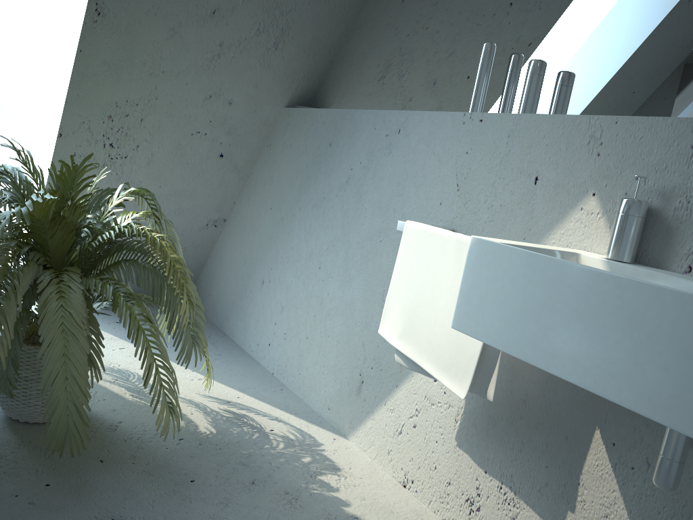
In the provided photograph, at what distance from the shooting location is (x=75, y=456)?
1799mm

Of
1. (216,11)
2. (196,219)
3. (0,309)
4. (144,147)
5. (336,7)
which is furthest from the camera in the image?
(196,219)

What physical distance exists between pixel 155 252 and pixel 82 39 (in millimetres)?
1024

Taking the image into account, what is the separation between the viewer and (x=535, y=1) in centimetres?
183

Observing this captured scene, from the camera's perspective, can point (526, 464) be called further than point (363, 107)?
No

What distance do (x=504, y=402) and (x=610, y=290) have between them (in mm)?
751

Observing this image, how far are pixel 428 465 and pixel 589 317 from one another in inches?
41.0

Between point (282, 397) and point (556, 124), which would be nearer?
point (556, 124)

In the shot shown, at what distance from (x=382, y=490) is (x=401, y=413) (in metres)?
0.25

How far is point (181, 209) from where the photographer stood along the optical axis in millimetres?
3193

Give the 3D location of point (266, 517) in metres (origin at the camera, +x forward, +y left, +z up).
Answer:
(1.67, 0.22, -0.72)

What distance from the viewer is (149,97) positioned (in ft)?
8.59

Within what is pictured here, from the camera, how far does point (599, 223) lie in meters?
1.46

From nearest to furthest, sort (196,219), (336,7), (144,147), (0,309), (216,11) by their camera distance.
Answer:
(0,309) → (216,11) → (336,7) → (144,147) → (196,219)

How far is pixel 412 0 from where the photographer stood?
7.63 feet

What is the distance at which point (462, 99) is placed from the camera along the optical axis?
6.75 feet

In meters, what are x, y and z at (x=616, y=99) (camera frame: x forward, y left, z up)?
(1.58, -0.71, 0.42)

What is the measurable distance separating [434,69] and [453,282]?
0.98 m

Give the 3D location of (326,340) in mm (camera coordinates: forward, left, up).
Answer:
(2434, 81, -325)

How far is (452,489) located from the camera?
180 centimetres

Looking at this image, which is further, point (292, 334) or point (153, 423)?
point (292, 334)

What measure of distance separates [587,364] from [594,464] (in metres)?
0.54

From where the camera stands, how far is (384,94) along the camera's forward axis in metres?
2.43
